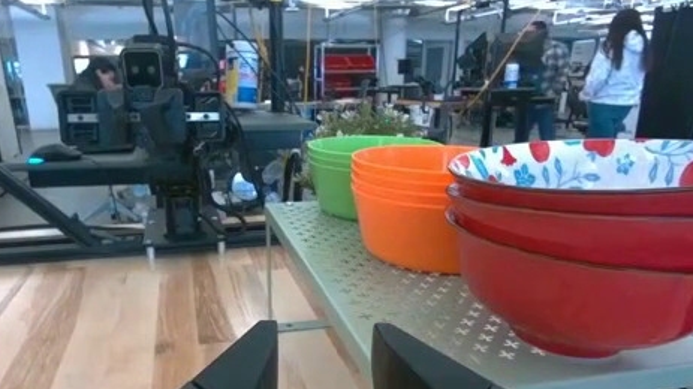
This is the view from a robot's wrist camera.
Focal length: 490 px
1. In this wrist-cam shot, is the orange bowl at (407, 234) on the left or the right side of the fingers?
right
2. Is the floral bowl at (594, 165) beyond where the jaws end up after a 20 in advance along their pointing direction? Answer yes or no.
no
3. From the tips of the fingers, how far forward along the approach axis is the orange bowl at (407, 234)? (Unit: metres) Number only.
0.197
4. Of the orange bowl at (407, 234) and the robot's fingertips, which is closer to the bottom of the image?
the robot's fingertips
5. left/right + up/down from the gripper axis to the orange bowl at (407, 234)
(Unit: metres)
right by 0.072 and down by 0.038
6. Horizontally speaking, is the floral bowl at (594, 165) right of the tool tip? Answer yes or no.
yes
